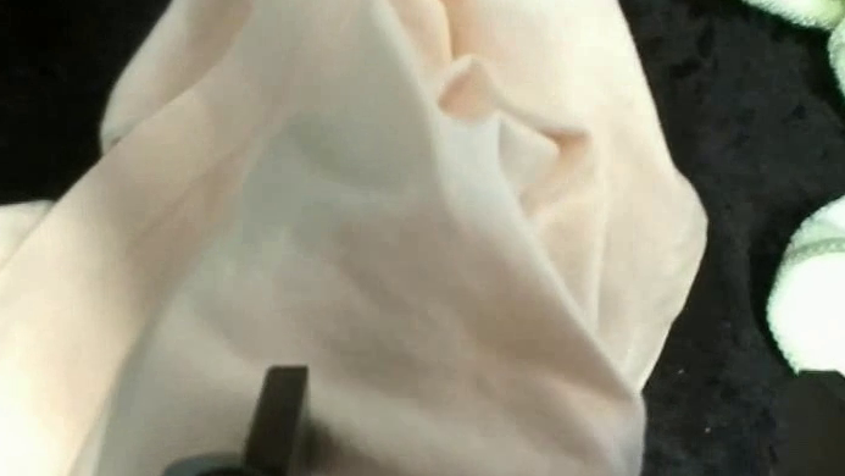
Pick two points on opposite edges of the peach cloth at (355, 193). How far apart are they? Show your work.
Actual span: about 15.4 cm
Endpoints: (102, 154), (703, 247)
Span in pixels = sqrt((703 - 102)^2 + (247 - 154)^2) = 608 px
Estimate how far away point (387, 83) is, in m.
0.178
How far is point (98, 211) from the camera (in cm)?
21.3
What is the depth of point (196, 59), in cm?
21.9
